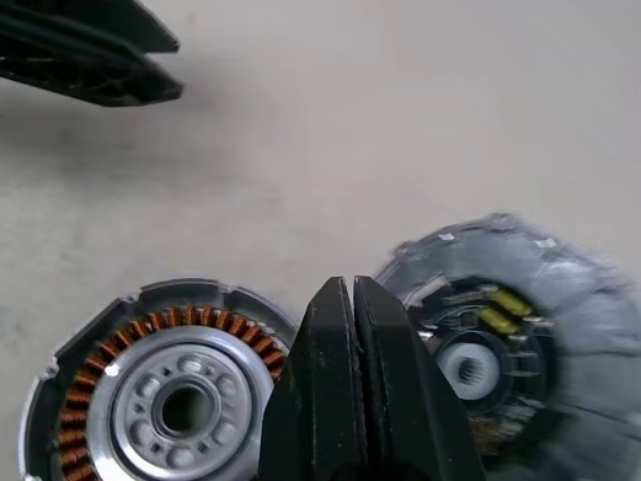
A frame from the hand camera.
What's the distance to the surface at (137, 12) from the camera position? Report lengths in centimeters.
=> around 19 centimeters
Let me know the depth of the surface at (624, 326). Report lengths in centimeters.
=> around 11 centimeters
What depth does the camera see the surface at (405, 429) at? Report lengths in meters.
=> around 0.06 meters
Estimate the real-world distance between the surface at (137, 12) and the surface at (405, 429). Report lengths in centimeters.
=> around 19 centimeters
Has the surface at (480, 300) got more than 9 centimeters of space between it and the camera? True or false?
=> true
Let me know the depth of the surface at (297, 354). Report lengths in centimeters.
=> around 8 centimeters
